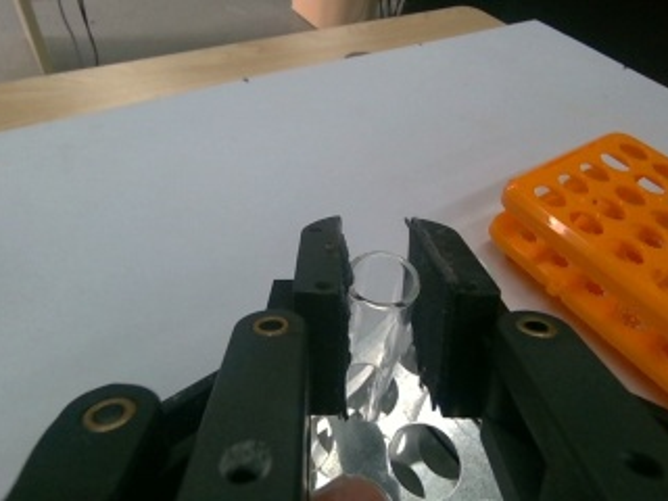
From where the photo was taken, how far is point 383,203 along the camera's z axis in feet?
0.96

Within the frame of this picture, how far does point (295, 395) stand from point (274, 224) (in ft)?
0.70

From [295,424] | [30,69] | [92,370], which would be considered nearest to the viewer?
[295,424]

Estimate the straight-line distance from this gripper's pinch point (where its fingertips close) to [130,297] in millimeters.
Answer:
157

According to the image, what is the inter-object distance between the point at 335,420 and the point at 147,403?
4.9 centimetres

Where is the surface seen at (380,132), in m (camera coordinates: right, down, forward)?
(0.036, -0.091, 0.349)

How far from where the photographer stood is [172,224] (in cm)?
25.8

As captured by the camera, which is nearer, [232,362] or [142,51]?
[232,362]

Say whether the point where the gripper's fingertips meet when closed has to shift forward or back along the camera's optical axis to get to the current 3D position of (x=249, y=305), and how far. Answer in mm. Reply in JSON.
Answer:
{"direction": "forward", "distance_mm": 116}

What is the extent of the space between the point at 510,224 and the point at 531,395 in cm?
21.0

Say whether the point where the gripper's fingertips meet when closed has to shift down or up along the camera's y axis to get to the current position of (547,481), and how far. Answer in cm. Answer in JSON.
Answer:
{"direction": "down", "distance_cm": 2.7}

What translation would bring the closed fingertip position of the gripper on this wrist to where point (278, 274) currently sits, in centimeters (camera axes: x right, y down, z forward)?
(-3.8, 1.1, 13.1)

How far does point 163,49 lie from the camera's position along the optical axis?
178.0 centimetres

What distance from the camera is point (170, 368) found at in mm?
200

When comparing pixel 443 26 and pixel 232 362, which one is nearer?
pixel 232 362

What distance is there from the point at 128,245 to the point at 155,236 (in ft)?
0.05

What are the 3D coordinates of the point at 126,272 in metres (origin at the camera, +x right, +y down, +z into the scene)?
(-0.107, 0.011, 0.232)

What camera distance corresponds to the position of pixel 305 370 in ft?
0.21

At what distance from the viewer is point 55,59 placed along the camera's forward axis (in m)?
1.40

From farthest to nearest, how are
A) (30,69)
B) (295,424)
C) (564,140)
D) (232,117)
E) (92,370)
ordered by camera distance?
(30,69) > (564,140) > (232,117) > (92,370) > (295,424)

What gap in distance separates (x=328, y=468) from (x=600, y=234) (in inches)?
7.59

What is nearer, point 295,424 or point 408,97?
point 295,424

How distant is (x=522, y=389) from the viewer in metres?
0.06

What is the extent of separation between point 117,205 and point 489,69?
0.37 meters

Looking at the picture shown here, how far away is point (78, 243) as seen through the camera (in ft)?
0.79

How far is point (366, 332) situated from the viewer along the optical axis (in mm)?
91

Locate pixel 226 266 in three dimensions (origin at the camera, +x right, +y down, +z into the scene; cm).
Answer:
(-5.8, 0.8, 24.3)
